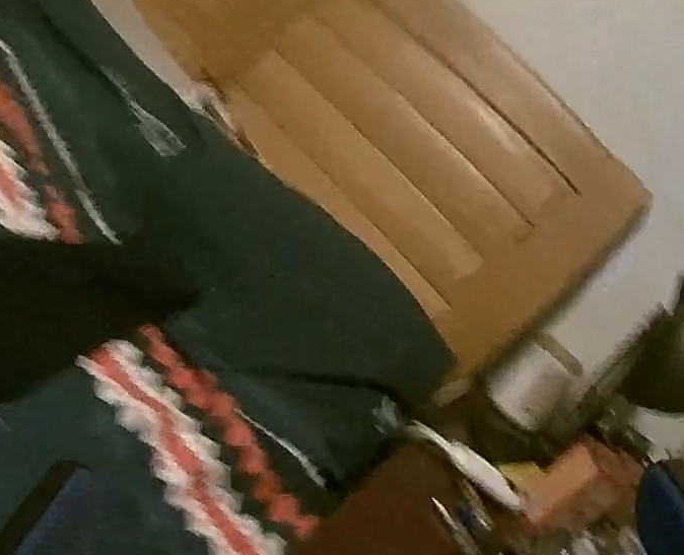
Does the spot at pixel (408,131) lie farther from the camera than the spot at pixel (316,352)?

yes

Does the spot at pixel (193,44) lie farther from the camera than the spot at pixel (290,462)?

yes

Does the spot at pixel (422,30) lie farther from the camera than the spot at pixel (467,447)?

yes

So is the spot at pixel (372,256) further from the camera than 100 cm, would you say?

no

